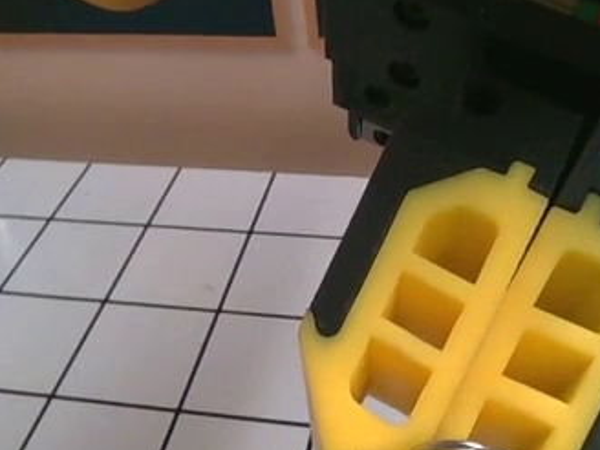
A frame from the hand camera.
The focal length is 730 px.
What distance is the spot at pixel (68, 227) from the camera at in centimeters? Tell me briefly. Maybe 69.8 cm.
What distance is the spot at pixel (63, 169) from the camera at in centimeters? Tell me briefly. Maybe 77.6 cm.
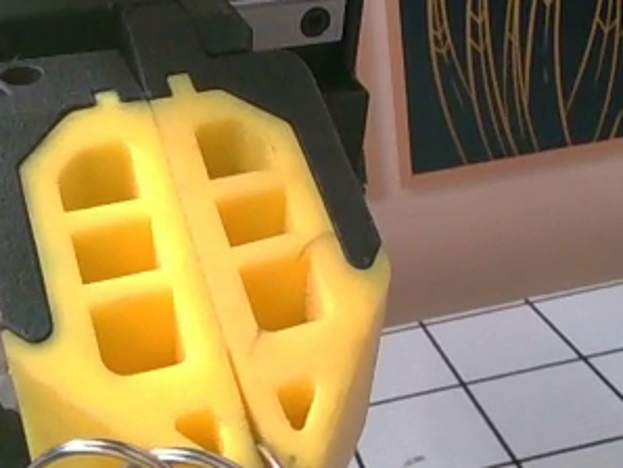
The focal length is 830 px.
What distance is the spot at pixel (84, 364) from the camera at in centimeters? Tell me briefly. Maybe 9.6 cm.
What distance is the spot at pixel (325, 122) from the camera at in centimeters? Tell me briefly. Maybe 12.4 cm.
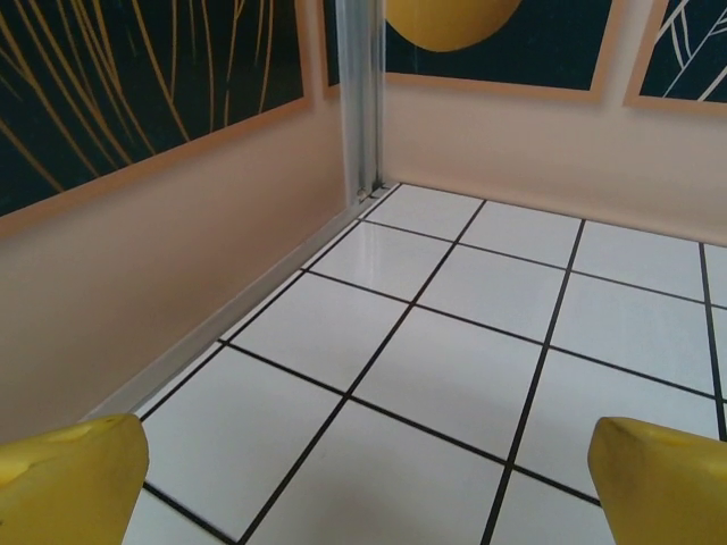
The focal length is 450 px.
What distance is the spot at pixel (298, 133) from the camera at in centimeters? Tell me briefly. Maybe 45.8 cm.
What distance is the spot at pixel (245, 229) from the camera at in centimeters? Tell me briefly. Maybe 41.2 cm.
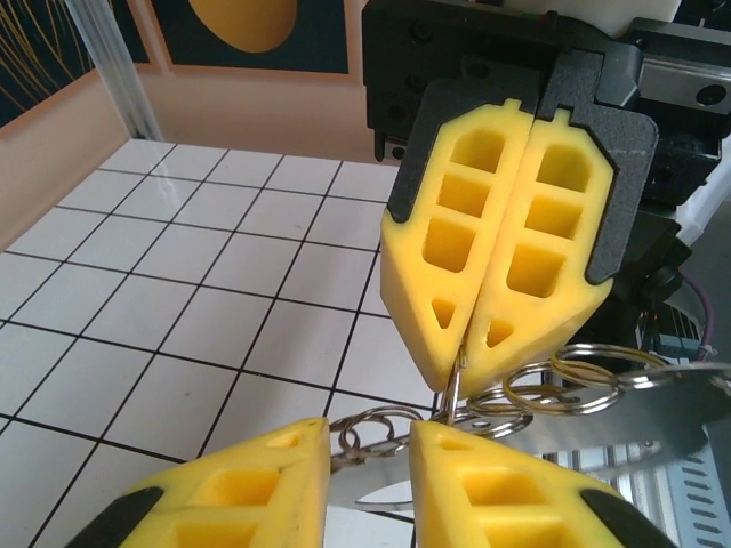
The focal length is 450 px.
What distance is the spot at pixel (178, 494) from the camera at in centimeters? Tell me briefly. Maybe 6.3 cm.
What distance is the spot at pixel (112, 82) from the camera at in centimeters? Tell me briefly. Maybe 77.6 cm.
